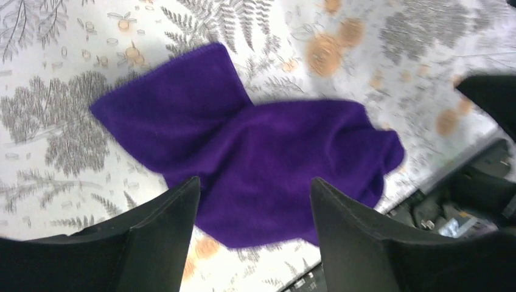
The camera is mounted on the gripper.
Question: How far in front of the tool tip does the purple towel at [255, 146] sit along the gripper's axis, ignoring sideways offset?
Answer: 8.8 cm.

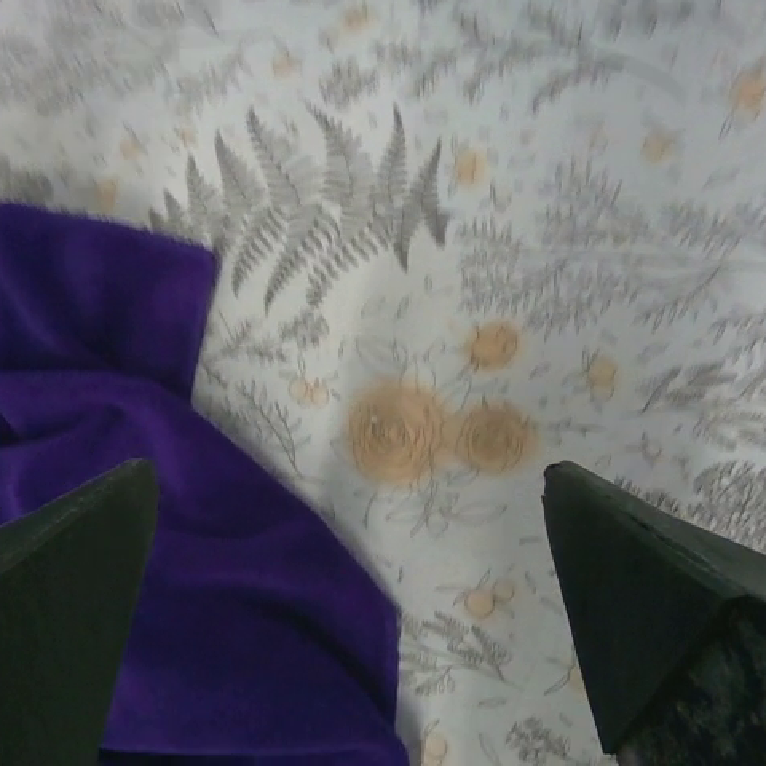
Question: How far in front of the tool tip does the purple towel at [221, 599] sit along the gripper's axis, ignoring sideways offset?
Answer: 2.8 cm.

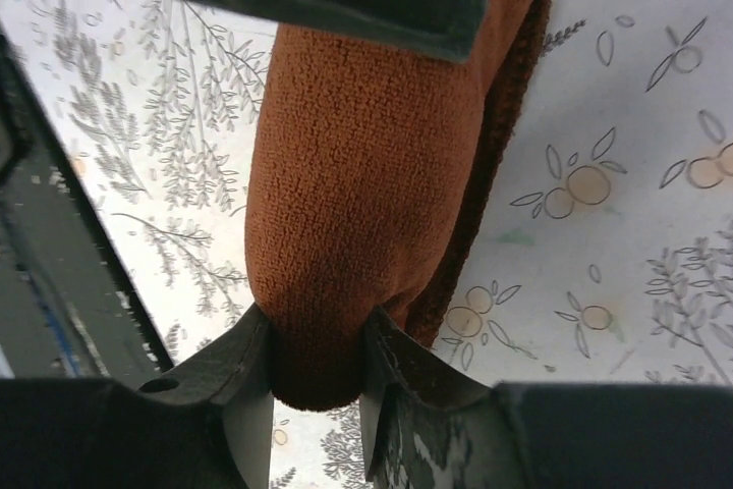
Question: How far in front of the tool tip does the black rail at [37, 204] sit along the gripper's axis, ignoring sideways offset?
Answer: 9.8 cm.

